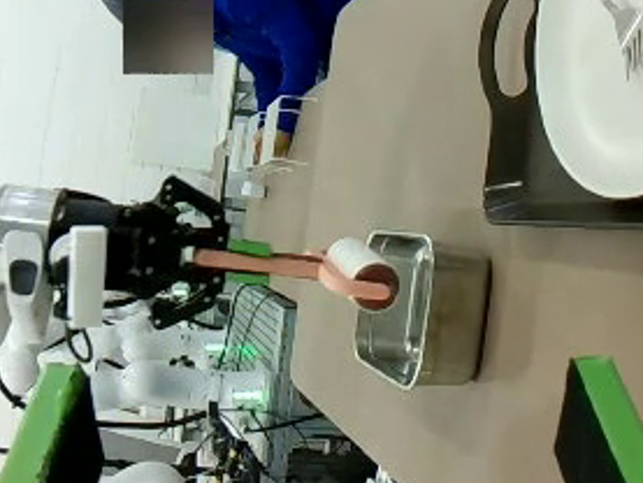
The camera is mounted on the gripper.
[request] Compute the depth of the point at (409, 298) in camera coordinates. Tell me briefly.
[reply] Maybe 81.3 centimetres.
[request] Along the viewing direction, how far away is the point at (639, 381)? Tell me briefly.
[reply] Looks like 46.3 centimetres.
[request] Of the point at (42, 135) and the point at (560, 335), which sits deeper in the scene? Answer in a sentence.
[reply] The point at (42, 135) is the farther one.
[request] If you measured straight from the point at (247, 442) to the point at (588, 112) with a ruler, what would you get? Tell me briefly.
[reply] Close to 189.1 centimetres.
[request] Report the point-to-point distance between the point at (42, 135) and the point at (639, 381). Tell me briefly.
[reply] ~418.4 centimetres
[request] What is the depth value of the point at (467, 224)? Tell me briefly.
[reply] Looks like 73.3 centimetres.
